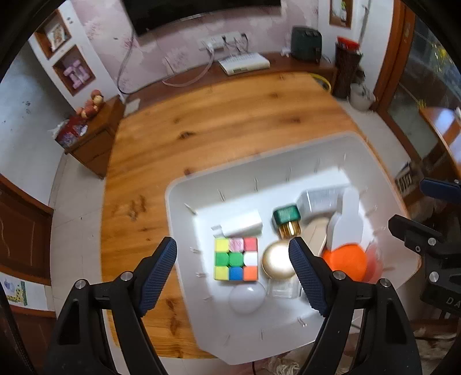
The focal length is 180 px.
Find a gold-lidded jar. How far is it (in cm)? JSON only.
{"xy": [287, 218], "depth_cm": 23.5}
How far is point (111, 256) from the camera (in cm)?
28.1
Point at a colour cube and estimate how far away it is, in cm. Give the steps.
Location: (236, 255)
Endpoints: (214, 259), (258, 259)
Size in the image = 258 - 214 = 44 px
Physical size: about 5.3 cm
Distance = focal length * physical size / size in the image = 180 * 5.3 / 44 = 21.7 cm
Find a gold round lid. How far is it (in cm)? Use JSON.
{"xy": [277, 267], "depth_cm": 20.1}
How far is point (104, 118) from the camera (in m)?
0.878
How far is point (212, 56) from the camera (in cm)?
107.9
